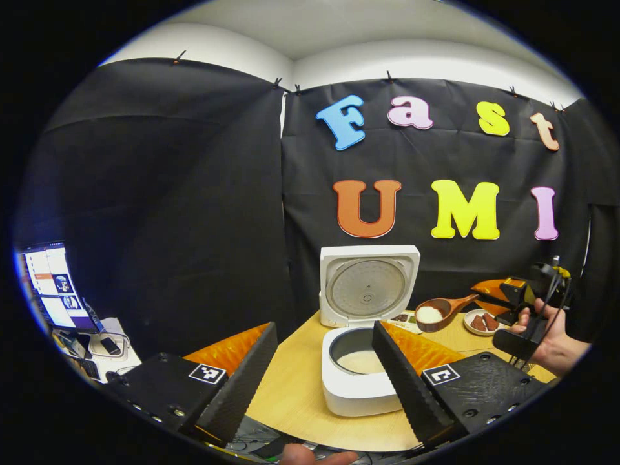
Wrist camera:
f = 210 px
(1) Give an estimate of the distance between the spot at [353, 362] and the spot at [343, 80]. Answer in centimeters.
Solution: 144.8 cm.
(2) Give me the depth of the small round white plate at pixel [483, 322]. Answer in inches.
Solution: 18.7 in.
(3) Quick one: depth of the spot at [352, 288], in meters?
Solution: 0.457 m.
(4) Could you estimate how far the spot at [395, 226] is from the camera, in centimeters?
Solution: 84.4 cm.
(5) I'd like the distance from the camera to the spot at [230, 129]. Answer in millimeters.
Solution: 751 mm.
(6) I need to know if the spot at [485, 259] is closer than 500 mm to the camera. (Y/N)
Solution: N.
